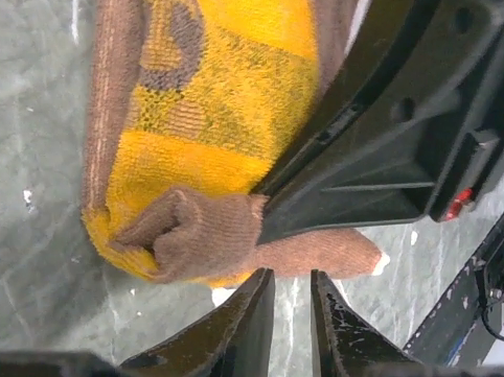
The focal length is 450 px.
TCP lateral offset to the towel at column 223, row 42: Left 0.026 metres
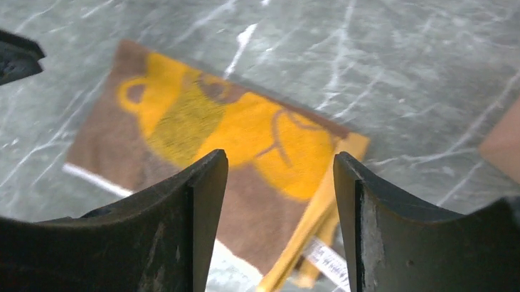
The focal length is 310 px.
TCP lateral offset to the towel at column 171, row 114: Left 0.096 metres
